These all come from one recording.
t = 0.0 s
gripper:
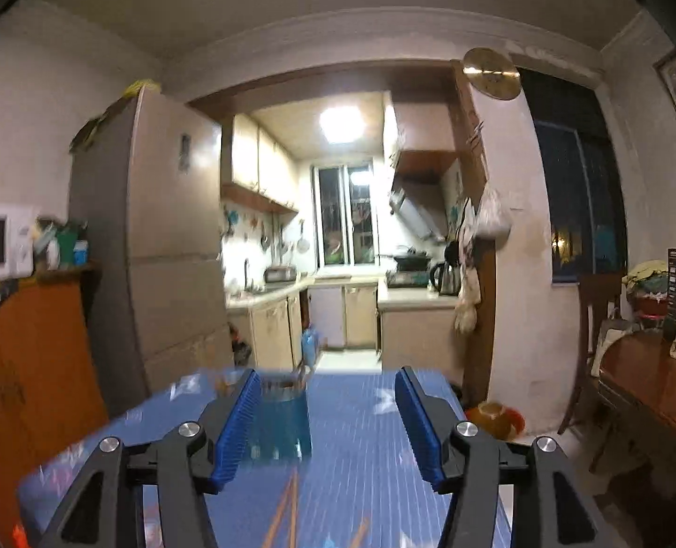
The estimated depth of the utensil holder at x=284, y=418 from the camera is 0.40 m.
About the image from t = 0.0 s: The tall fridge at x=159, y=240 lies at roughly 0.92 m from the camera.
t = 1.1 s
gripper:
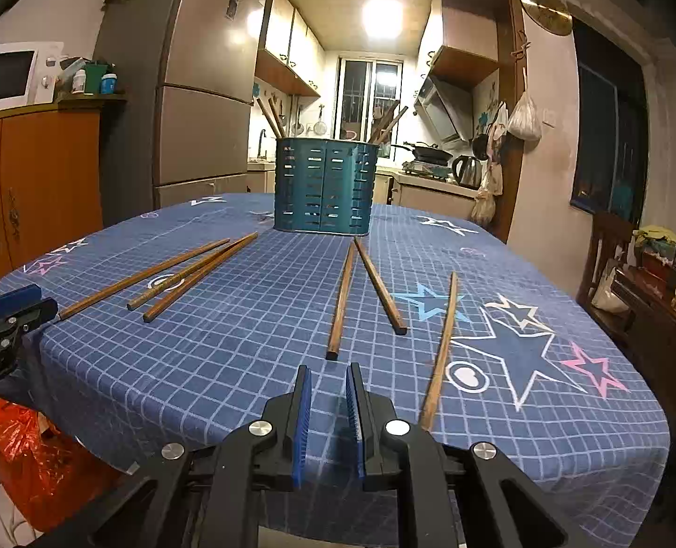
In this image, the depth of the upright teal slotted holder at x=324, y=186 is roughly 0.40 m.
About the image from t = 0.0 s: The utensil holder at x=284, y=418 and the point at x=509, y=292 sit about 1.25 m from each other.
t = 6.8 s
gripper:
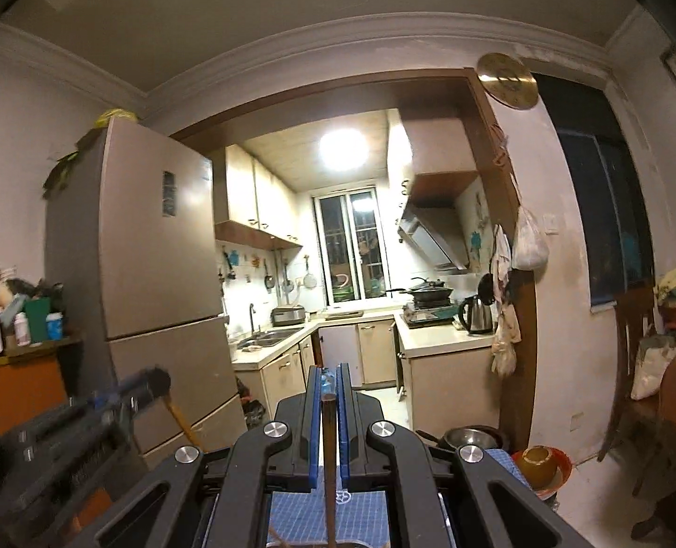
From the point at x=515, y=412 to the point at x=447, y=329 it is 0.68 m.
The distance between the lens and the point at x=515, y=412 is 1.13 m.
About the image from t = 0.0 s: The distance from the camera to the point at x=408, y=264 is 2.22 m.
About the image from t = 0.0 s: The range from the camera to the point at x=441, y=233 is 2.13 m.
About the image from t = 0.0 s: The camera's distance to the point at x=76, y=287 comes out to 0.74 m.
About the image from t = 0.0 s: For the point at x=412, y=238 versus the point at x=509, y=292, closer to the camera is the point at x=509, y=292.
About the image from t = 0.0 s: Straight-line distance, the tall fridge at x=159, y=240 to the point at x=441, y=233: 1.89 m.
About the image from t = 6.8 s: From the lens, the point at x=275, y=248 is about 3.23 m away.
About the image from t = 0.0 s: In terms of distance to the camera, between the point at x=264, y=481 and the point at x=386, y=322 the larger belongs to the point at x=386, y=322.
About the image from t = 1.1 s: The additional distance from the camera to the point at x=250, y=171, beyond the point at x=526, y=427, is 1.56 m.
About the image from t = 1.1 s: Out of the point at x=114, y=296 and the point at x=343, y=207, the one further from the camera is the point at x=343, y=207.
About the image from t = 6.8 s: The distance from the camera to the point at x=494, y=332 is 1.38 m.
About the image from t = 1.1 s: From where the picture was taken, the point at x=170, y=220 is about 0.47 m away.
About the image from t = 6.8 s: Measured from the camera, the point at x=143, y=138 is 0.74 m away.
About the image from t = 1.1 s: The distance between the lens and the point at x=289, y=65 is 1.94 m.
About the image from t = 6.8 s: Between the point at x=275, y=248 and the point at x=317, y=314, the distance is 0.90 m.
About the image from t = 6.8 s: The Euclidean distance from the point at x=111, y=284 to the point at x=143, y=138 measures 0.52 m.
